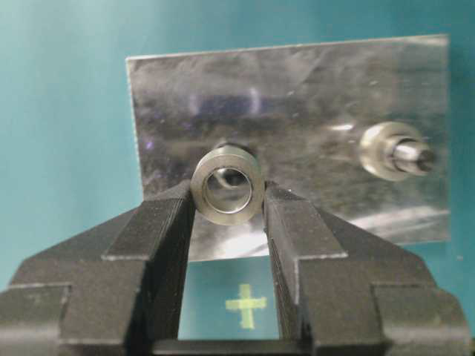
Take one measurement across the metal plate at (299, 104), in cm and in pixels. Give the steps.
Real size ≈ 14.7 cm
Edge pixels: (140, 159), (447, 136)
Size in pixels = sqrt((447 - 140)^2 + (159 - 136)^2) = 308 px
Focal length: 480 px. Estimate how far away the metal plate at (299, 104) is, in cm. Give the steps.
Distance = focal length * real size / size in pixels = 480 * 14.7 / 308 = 22.9 cm
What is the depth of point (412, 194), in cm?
23.5
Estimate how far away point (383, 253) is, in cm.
9.2
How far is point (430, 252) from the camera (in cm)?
26.6
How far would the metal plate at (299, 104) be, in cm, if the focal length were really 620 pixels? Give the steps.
Distance = focal length * real size / size in pixels = 620 * 14.7 / 308 = 29.6 cm
